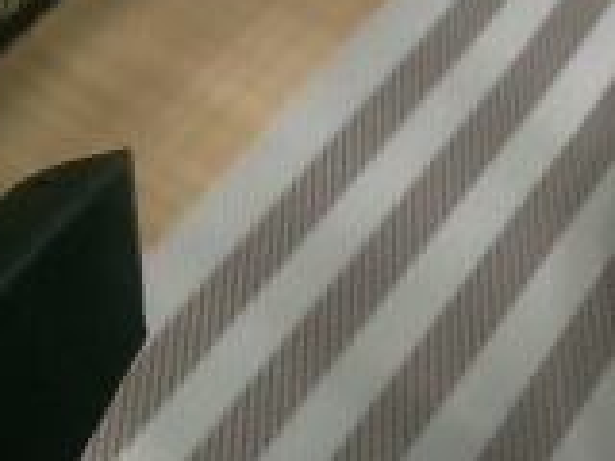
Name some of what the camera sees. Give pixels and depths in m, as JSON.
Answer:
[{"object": "striped woven placemat", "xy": [417, 278], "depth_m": 0.180}]

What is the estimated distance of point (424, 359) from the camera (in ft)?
0.566

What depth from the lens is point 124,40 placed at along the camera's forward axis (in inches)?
8.58

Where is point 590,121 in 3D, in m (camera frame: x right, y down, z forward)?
(0.067, -0.026, 0.190)

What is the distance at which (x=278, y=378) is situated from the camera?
0.175 meters

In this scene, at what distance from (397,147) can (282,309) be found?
0.046 m

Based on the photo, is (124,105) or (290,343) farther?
(124,105)

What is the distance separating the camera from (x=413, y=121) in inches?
7.73

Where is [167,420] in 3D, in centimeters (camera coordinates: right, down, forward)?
(-2.8, 3.8, 17.5)

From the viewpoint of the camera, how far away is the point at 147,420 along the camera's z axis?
175 mm

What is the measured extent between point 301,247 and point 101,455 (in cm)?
5.8

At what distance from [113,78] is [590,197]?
0.120 m

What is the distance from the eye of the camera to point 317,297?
0.595 feet

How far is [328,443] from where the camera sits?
16.8cm

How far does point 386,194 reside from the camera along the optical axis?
7.45 inches

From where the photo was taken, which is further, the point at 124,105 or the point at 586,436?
the point at 124,105

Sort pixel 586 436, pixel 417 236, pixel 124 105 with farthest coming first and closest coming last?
pixel 124 105 > pixel 417 236 > pixel 586 436

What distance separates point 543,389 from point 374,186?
2.28 inches
